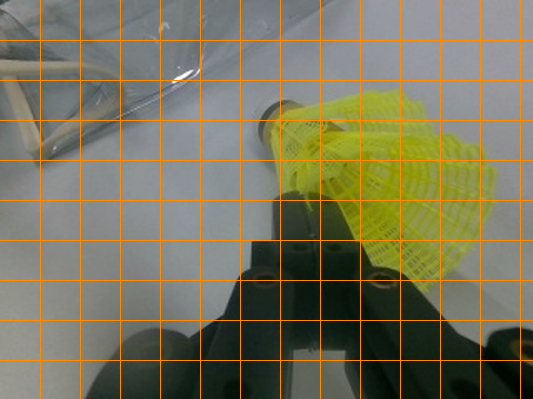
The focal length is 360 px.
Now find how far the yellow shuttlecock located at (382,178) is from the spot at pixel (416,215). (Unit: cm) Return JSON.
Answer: {"value_cm": 2.0}
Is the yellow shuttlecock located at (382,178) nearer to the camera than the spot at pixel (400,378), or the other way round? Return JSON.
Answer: {"value": "spot at pixel (400,378)"}
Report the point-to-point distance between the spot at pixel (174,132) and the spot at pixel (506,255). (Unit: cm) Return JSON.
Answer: {"value_cm": 17.6}
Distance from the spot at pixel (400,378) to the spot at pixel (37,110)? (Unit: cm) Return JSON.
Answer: {"value_cm": 27.7}
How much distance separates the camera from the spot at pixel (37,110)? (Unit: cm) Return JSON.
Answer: {"value_cm": 24.8}
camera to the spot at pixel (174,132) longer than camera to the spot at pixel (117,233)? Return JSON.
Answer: {"value": true}
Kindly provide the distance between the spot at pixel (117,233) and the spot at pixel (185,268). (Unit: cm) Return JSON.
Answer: {"value_cm": 4.5}
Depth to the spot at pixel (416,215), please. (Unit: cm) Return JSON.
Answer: {"value_cm": 13.8}
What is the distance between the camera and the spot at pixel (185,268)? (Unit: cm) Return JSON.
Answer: {"value_cm": 16.3}
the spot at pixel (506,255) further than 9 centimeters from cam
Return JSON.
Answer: {"value": true}
